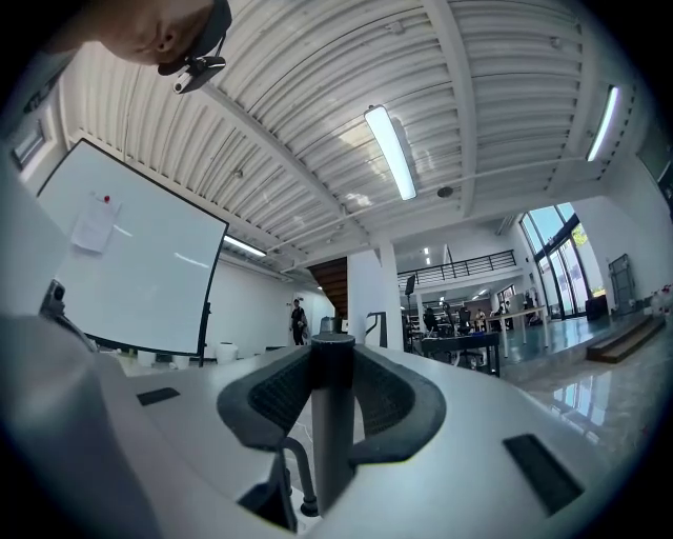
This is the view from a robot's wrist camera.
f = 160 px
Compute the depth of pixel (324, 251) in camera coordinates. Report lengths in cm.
about 378.6 cm
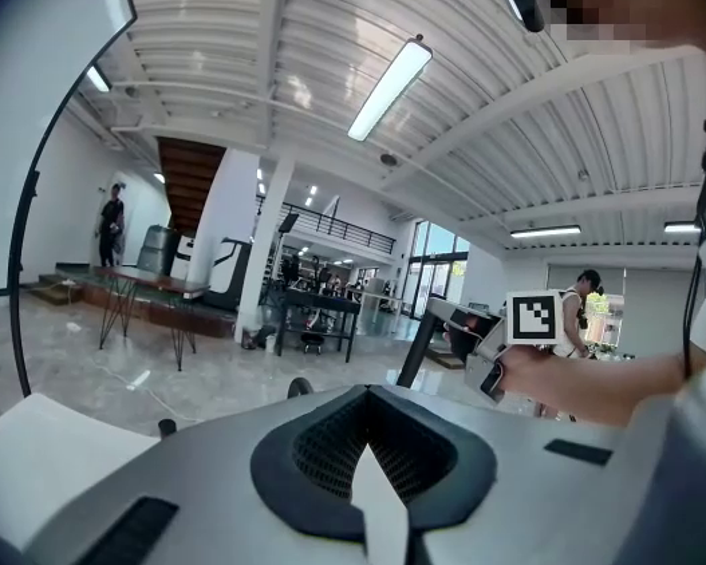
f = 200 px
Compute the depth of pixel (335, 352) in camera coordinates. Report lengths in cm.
about 302.5 cm
